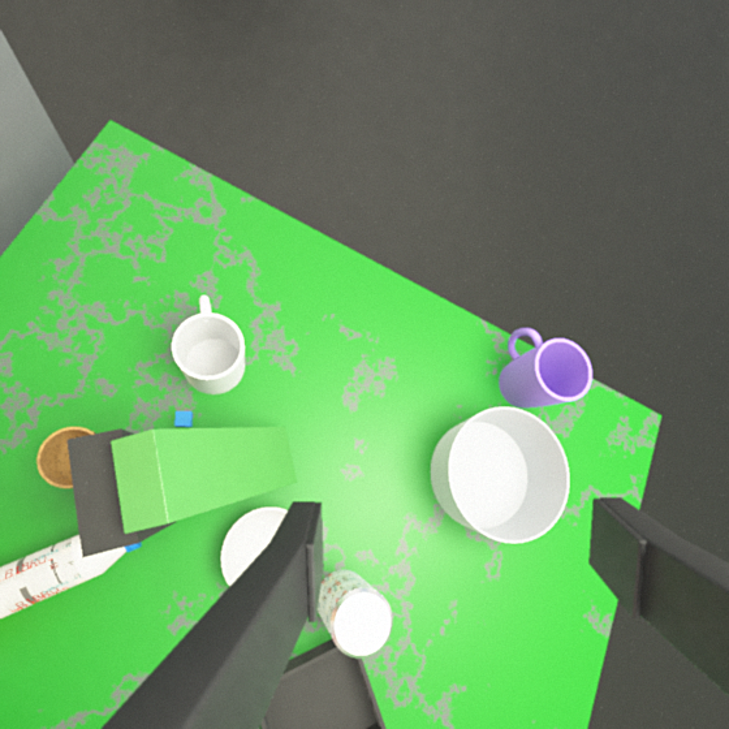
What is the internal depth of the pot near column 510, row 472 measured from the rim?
8.3 centimetres
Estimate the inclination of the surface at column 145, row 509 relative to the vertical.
62°
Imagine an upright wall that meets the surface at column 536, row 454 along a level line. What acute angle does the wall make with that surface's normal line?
84°
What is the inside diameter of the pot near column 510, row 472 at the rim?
16.4 centimetres
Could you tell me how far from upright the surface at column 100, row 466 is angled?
90°
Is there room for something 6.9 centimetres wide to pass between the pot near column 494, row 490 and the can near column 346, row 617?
yep
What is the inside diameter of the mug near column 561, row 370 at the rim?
7.7 centimetres
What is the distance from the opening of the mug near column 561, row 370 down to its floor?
10.5 centimetres
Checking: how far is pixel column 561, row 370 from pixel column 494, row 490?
19.9 centimetres
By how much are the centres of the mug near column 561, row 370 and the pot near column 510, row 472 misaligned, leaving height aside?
15.3 centimetres
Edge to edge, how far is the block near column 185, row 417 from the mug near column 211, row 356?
2.9 centimetres
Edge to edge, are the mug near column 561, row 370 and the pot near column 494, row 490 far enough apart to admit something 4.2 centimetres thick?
nope
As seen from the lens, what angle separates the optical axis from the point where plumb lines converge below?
19°
